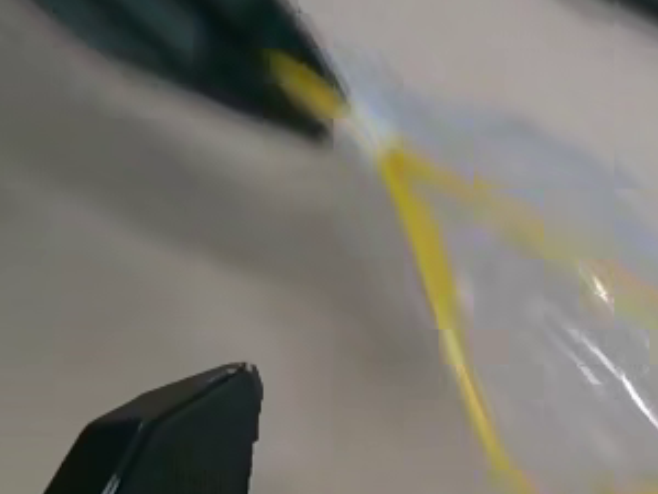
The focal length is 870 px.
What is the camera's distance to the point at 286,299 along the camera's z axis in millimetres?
211

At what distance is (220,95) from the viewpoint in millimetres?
196

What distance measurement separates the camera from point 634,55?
1.580 feet

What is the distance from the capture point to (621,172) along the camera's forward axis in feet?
1.194

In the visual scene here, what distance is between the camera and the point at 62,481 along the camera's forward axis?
2.89 inches

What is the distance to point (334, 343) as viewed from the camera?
210 millimetres

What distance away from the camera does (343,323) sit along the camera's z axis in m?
0.215

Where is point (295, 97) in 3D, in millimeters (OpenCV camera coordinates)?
(-7, -33, 195)

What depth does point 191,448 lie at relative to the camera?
85 mm

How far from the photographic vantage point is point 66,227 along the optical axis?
192mm
